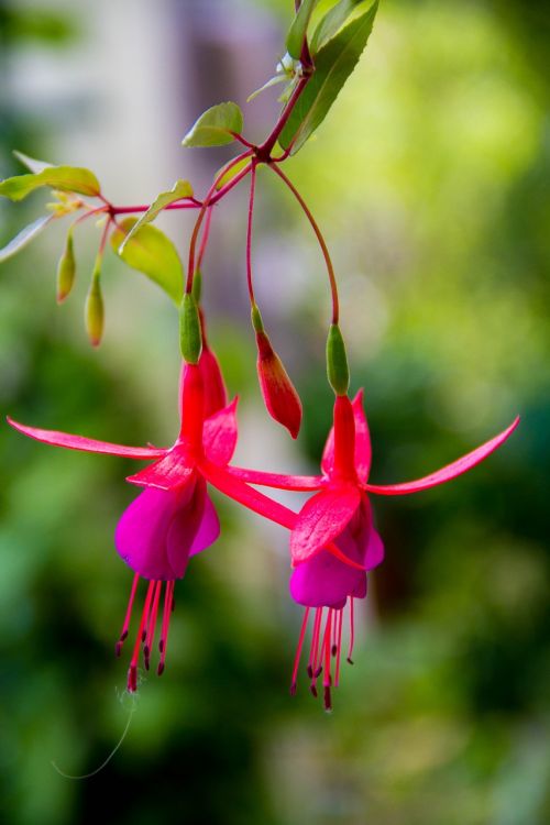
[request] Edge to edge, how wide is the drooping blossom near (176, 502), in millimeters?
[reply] I'd estimate 48 millimeters.
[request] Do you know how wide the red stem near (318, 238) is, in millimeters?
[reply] roughly 1 millimeter
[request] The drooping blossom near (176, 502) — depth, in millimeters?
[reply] 214 millimeters, roughly.
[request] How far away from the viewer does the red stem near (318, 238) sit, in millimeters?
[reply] Roughly 211 millimeters from the viewpoint.
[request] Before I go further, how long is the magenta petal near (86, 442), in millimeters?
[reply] It's 21 millimeters long.
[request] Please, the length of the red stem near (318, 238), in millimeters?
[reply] It measures roughly 23 millimeters.
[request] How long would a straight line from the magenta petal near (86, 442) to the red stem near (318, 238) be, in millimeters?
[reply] Best guess: 42 millimeters.
